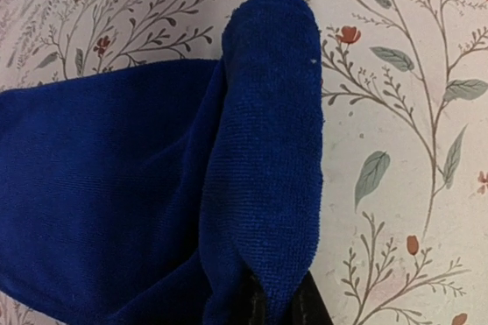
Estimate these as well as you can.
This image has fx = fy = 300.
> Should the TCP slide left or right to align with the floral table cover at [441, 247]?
Right.
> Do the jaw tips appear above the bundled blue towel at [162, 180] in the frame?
No.
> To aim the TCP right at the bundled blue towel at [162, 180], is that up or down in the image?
Up.
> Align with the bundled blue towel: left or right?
Left.
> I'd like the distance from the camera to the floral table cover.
About 10.6 cm.
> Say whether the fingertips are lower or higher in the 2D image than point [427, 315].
Higher.
